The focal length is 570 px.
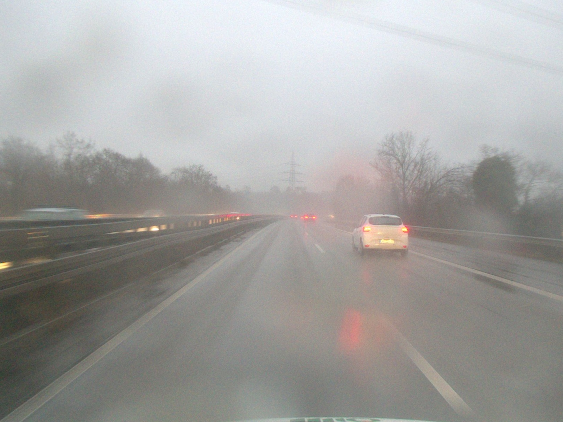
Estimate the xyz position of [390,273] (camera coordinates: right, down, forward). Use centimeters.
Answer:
(372, 202, 1922)

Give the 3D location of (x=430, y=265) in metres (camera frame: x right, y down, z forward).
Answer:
(5.05, 1.77, 18.99)

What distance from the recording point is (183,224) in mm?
20744

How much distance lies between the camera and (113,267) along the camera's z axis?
13.5 metres

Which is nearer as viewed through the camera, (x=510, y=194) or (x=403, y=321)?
(x=403, y=321)

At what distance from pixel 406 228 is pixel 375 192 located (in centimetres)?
155

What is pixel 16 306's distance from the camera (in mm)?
7393

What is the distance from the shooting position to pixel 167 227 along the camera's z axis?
18002 mm

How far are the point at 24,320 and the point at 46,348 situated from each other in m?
0.77

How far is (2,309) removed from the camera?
711cm

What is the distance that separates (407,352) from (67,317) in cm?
443

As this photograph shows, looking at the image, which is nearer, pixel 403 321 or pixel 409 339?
pixel 409 339

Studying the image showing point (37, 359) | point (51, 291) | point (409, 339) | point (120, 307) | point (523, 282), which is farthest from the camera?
point (523, 282)

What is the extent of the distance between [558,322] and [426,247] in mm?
11262

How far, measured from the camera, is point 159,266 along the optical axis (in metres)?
13.7

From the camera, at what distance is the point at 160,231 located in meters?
19.2

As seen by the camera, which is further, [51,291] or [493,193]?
[493,193]

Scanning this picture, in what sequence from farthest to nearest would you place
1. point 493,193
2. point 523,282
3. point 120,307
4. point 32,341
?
point 493,193, point 523,282, point 120,307, point 32,341

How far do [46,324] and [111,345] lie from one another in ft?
3.92

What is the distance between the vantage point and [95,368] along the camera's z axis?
18.9ft

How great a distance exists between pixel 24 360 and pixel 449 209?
4605 cm

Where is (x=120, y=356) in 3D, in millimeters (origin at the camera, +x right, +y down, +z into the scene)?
(-1731, 1501, 6217)

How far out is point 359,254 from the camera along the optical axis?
19.5m
